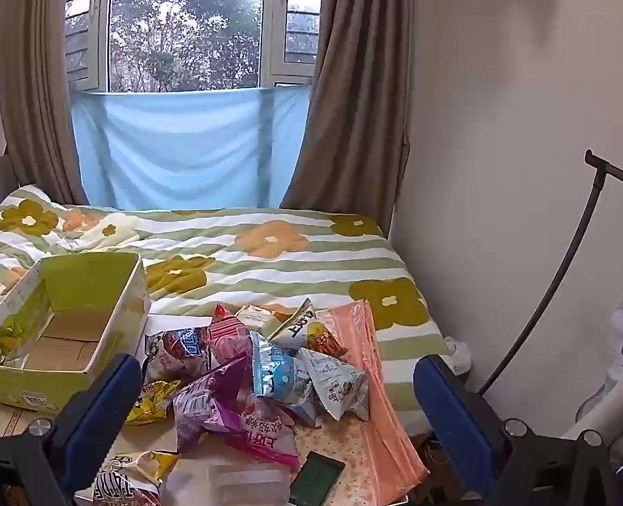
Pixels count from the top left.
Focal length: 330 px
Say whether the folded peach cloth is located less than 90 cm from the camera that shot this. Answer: Yes
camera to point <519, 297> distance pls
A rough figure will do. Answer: Roughly 74 cm
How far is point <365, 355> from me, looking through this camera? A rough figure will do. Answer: Roughly 50 cm
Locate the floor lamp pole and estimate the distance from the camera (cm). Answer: <554, 282>, 47 cm
